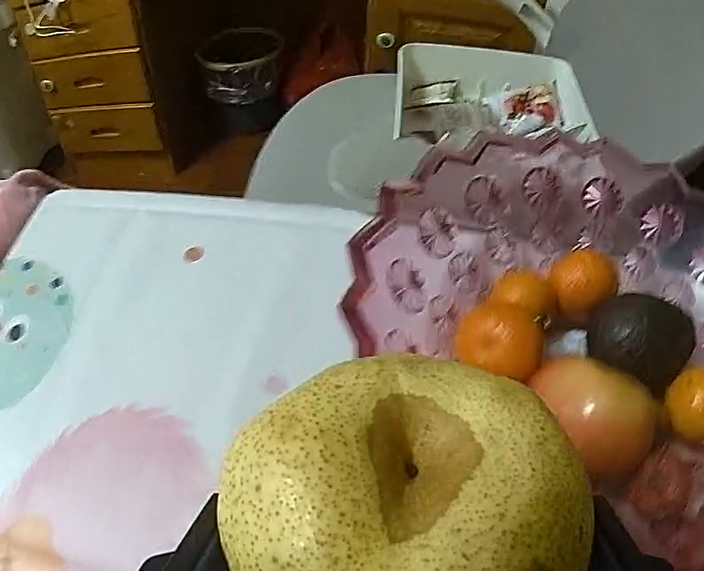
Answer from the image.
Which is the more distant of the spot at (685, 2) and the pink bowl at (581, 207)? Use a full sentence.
When the spot at (685, 2) and the pink bowl at (581, 207) are compared by camera distance, the farther is the spot at (685, 2).
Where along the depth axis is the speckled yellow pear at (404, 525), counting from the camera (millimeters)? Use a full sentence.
The camera is separated from the speckled yellow pear at (404, 525) by 79 millimeters.
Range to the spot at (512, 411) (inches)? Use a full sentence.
Relative to the camera, the spot at (512, 411) sits at a depth of 3.6 inches.
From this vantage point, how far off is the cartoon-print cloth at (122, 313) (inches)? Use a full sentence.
The cartoon-print cloth at (122, 313) has a depth from the camera of 12.8 inches.
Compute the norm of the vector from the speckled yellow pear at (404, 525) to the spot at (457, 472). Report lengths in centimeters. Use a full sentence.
As the crow flies, the speckled yellow pear at (404, 525) to the spot at (457, 472) is 1.3 centimeters.
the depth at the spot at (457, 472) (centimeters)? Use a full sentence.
Measured from the camera, the spot at (457, 472) is 8.4 centimeters away.
